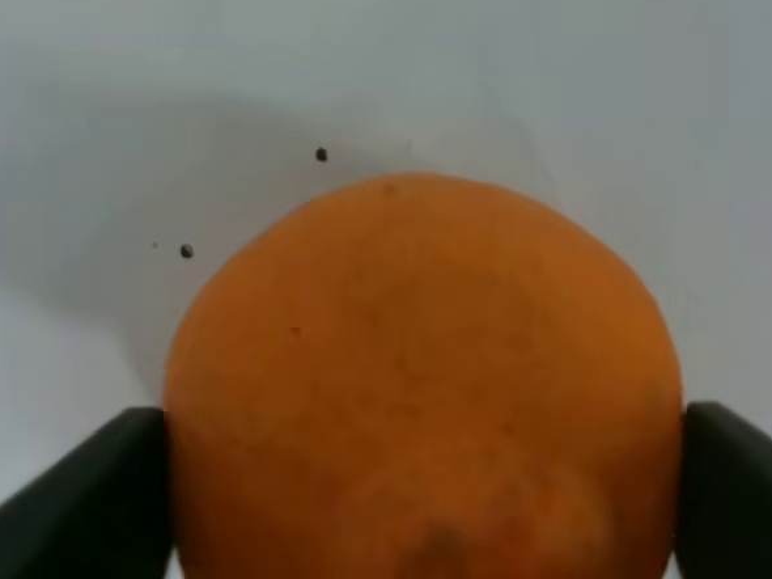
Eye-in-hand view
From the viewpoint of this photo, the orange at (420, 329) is 11 cm away.
